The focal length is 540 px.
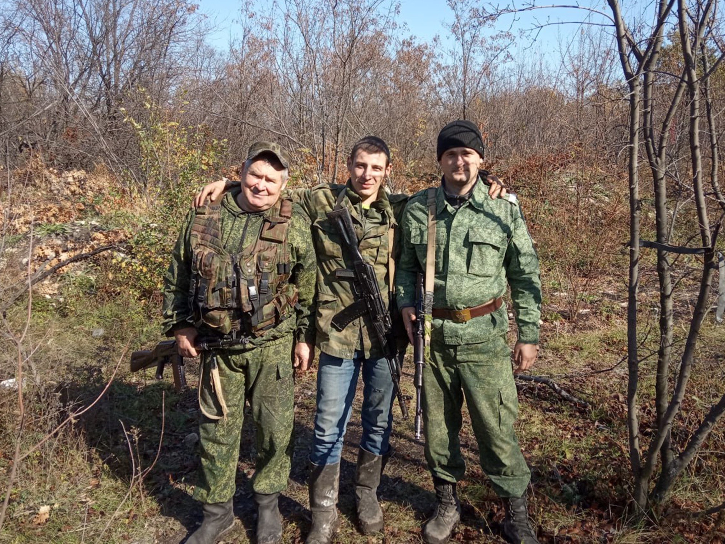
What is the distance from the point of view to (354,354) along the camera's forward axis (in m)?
2.88

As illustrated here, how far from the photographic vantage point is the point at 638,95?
8.08 feet

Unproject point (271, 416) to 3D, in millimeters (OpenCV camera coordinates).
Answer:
(-488, 782, 2926)

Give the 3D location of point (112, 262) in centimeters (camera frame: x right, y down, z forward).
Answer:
(-297, -11, 647)

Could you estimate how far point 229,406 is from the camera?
2.90 m

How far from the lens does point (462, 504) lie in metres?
3.20

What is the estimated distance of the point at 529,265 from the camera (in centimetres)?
277

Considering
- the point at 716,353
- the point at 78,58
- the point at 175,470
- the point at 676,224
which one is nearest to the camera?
the point at 175,470

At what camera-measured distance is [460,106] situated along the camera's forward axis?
37.1 ft

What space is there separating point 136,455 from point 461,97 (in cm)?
961

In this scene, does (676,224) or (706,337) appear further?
(676,224)

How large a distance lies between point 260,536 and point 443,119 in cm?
1048

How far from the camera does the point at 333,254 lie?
294cm

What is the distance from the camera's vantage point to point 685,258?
6.28 m

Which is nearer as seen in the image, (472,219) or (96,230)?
(472,219)

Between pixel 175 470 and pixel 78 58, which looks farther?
pixel 78 58

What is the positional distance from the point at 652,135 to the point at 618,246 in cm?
646

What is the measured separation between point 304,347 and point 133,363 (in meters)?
1.10

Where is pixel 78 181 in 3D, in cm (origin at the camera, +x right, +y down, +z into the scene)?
(-565, -179, 1088)

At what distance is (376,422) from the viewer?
3.00 metres

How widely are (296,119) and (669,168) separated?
20.4ft

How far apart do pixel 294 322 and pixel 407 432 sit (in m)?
1.62

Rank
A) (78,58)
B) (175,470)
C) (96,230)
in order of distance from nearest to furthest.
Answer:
(175,470), (96,230), (78,58)
